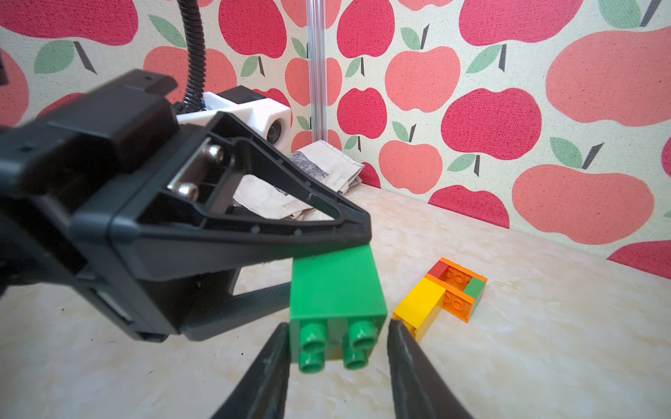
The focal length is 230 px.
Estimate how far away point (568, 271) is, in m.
0.385
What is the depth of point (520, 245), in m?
0.447
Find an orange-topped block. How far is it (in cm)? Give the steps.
Location: (469, 295)
Opposite edges: (442, 306), (463, 267)
Apparent size = sqrt((463 - 442)^2 + (306 - 267)^2) = 44 px
Actual size: about 6.3 cm
Distance from the camera = focal length * actual size / apparent size = 230 * 6.3 / 44 = 32.9 cm
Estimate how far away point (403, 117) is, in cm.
61.1
